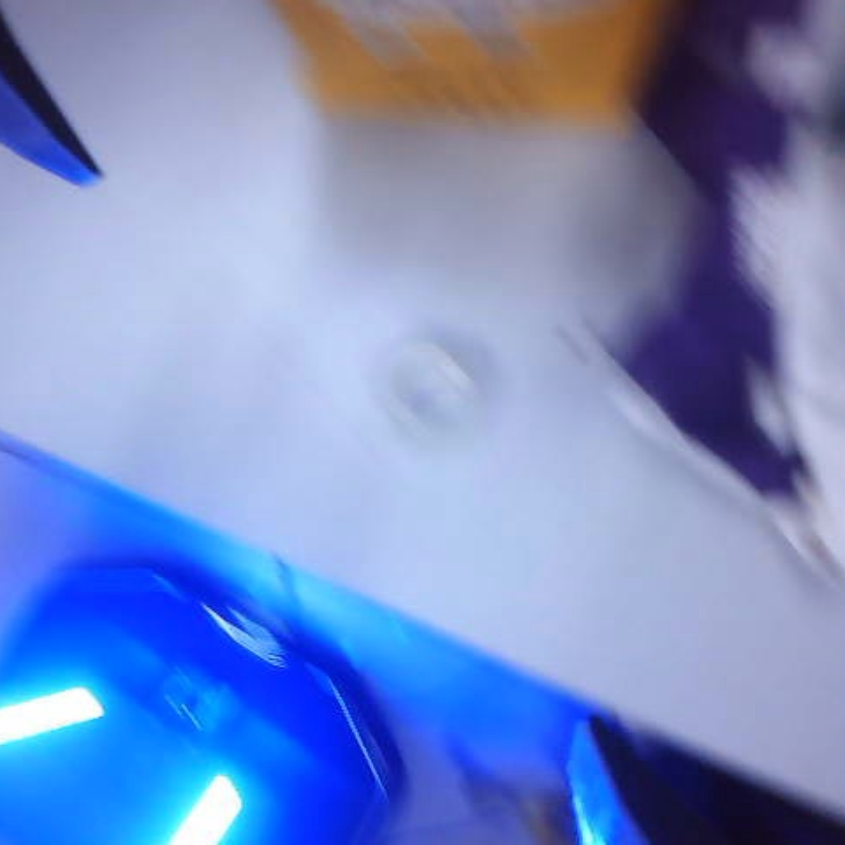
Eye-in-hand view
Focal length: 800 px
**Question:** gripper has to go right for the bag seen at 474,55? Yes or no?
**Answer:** yes

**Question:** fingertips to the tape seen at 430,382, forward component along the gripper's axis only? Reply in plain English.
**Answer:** Around 26.8 centimeters forward.

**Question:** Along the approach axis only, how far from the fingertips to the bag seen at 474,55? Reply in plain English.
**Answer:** 29.0 centimeters in the pointing direction.

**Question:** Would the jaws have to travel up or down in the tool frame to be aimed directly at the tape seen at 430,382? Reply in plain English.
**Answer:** Shift down.

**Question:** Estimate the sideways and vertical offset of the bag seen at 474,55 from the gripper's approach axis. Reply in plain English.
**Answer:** It's 5.6 centimeters right and 3.8 centimeters up.

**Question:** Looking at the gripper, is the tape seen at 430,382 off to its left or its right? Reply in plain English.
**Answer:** Confirmed: right.

